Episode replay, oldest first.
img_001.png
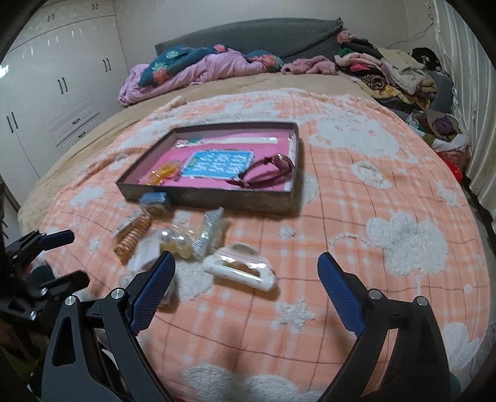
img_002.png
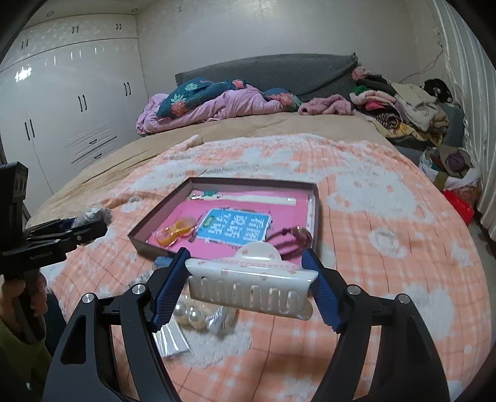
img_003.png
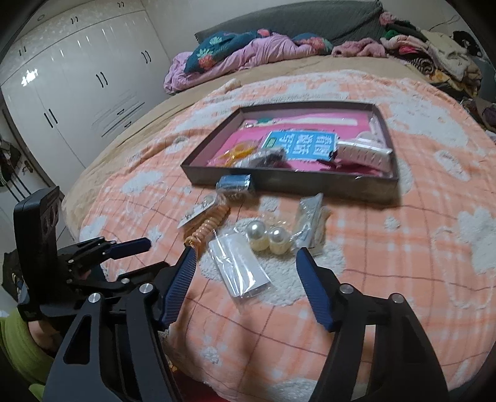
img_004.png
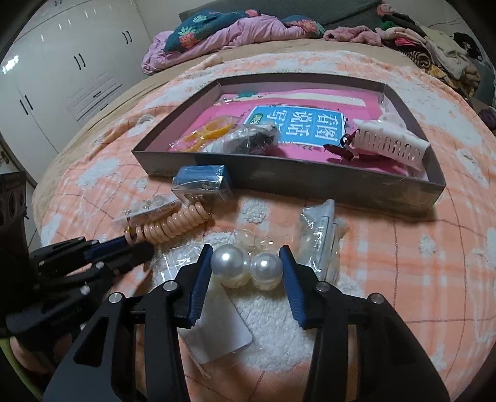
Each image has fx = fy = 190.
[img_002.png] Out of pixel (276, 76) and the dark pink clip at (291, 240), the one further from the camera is pixel (276, 76).
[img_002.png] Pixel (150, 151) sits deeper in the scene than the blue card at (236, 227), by 61 centimetres.
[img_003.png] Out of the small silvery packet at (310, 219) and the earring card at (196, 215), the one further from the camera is the earring card.
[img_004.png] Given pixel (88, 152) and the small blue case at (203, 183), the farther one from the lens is pixel (88, 152).
